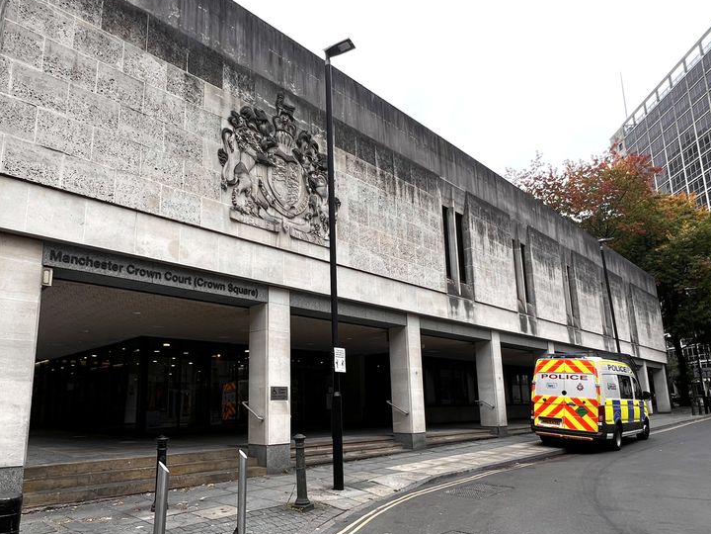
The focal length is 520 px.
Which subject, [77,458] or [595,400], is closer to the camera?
[77,458]

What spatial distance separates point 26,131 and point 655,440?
2305 cm

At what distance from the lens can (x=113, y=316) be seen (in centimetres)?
1446

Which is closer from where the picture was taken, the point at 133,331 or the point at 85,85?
the point at 85,85

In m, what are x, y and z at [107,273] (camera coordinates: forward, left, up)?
(9.86, 4.90, -0.12)

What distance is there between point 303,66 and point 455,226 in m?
9.45

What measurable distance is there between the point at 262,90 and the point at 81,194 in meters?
6.40

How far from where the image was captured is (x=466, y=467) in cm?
1355

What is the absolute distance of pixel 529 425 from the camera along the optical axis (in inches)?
1090

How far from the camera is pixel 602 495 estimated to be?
33.1ft

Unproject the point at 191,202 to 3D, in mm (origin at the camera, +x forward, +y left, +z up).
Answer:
(11530, 3743, 1472)

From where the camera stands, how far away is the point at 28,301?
27.7ft

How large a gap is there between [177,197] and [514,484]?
379 inches

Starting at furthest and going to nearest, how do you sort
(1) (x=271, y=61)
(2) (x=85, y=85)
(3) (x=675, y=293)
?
(3) (x=675, y=293), (1) (x=271, y=61), (2) (x=85, y=85)

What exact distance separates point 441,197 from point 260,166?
32.0 feet

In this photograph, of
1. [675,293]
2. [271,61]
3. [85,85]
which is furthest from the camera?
[675,293]

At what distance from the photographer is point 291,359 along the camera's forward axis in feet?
75.6

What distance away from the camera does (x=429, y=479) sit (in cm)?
1185

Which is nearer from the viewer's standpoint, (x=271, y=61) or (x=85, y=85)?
(x=85, y=85)

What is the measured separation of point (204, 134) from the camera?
12239mm

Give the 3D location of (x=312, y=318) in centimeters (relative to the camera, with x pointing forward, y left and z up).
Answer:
(1595, 135, -159)

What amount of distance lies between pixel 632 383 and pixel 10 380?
19544mm

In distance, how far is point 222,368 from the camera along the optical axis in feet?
65.8
